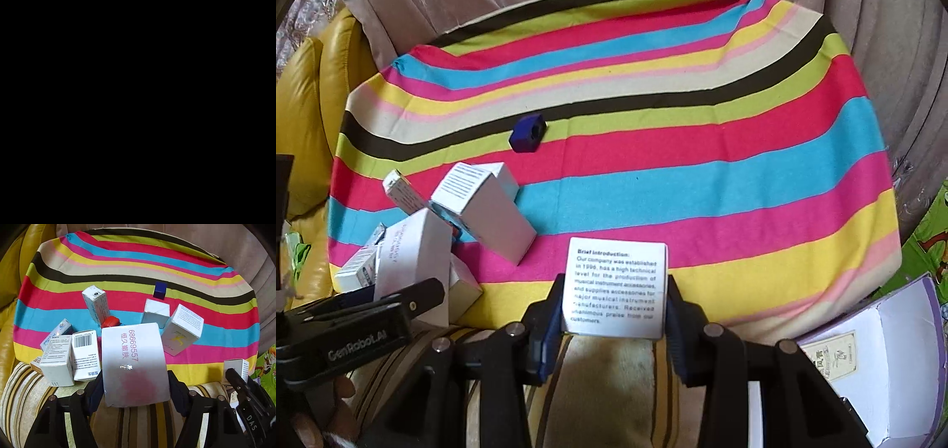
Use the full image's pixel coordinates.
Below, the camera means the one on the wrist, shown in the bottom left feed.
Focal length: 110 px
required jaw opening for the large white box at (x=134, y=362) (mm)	63
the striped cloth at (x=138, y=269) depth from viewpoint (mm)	302
